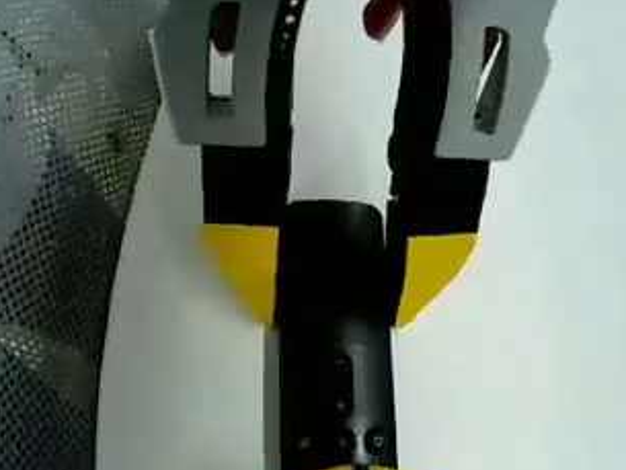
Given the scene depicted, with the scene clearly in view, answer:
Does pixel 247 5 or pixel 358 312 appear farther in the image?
pixel 358 312

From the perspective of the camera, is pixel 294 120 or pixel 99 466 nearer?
pixel 99 466

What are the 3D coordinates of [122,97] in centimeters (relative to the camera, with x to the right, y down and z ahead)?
(-9.9, -7.1, 19.9)

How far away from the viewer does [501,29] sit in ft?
0.29

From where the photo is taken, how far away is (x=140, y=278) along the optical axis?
162mm

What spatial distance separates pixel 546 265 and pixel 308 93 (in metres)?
0.14

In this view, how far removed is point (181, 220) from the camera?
17.4 centimetres

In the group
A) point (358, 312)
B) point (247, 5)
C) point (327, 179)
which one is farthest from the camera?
point (327, 179)

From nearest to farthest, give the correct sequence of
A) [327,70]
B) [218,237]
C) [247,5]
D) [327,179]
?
1. [247,5]
2. [218,237]
3. [327,179]
4. [327,70]

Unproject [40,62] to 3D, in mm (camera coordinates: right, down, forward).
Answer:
(-125, -78, 156)

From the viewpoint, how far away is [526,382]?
15.0 cm

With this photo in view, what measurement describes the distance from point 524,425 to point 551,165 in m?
0.13

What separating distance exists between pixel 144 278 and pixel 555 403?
174mm

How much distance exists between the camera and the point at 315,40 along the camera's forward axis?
224 millimetres

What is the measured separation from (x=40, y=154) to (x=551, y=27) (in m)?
0.33

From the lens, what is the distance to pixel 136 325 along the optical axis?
0.506ft

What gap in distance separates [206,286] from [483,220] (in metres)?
0.12

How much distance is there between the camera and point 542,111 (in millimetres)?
213

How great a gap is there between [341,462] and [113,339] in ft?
0.32

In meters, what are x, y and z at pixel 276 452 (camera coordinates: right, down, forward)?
(-0.014, 0.076, 0.138)

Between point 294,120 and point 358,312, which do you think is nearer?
point 358,312

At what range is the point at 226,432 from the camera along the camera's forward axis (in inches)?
5.50

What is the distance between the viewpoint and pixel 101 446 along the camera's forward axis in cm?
13.3
